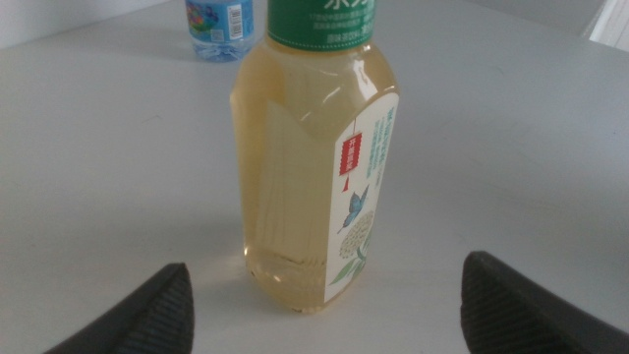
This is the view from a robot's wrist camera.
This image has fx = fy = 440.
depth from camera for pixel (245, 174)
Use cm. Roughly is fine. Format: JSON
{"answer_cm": 21}
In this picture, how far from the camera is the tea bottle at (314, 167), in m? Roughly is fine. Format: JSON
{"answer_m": 0.18}
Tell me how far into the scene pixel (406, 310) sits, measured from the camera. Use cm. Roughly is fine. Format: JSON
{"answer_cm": 25}
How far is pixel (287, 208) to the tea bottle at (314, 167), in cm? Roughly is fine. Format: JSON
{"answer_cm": 3}
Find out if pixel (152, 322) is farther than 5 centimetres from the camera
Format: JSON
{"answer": true}
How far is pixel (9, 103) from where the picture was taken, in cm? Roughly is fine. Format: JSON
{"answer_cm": 38}
